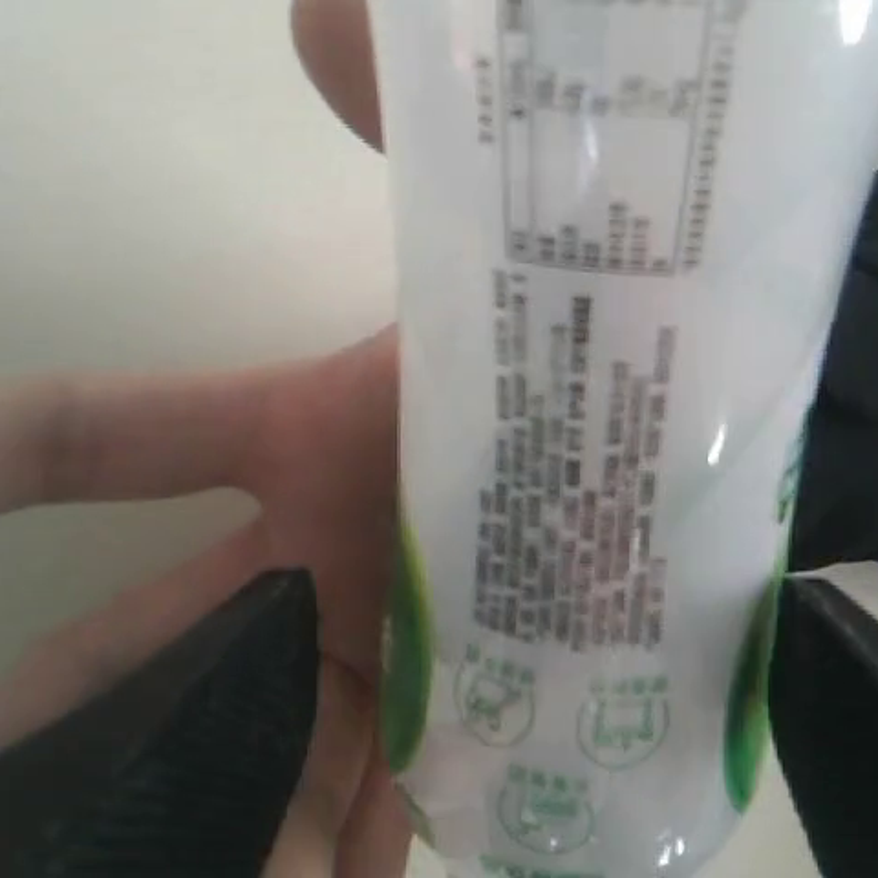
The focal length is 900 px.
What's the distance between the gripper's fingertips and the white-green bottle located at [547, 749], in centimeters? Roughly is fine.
approximately 2 cm
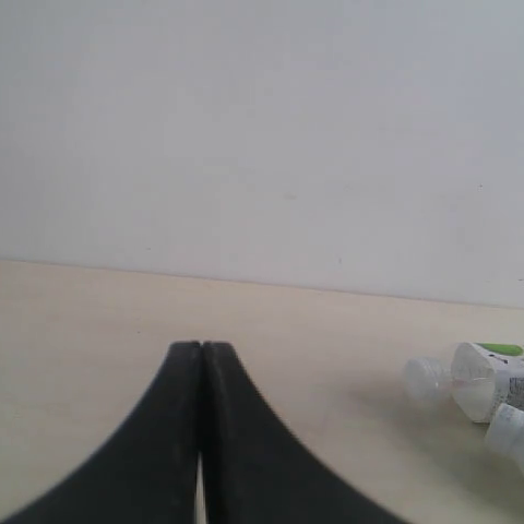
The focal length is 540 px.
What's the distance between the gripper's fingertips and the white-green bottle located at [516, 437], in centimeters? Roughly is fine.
approximately 40 cm
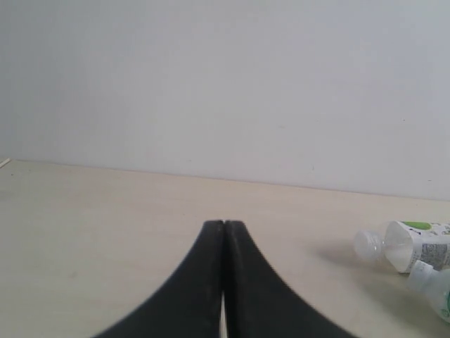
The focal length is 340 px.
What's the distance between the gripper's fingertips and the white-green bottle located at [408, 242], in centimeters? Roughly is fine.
approximately 44 cm
